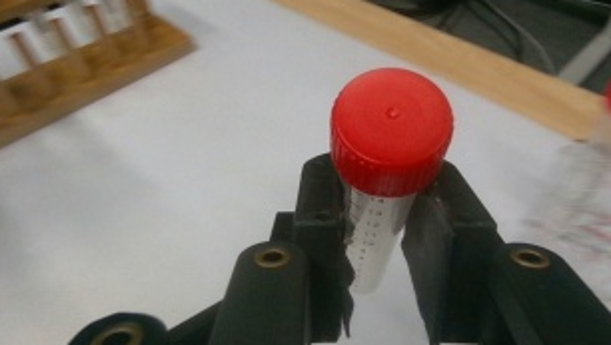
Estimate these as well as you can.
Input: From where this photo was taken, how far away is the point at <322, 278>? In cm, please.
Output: about 8cm
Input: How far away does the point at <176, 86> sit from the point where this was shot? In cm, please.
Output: about 40cm
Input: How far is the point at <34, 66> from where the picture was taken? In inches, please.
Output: about 14in
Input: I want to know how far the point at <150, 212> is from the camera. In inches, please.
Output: about 12in
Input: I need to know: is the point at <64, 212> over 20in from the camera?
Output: no
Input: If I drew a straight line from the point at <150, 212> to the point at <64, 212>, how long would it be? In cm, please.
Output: about 6cm
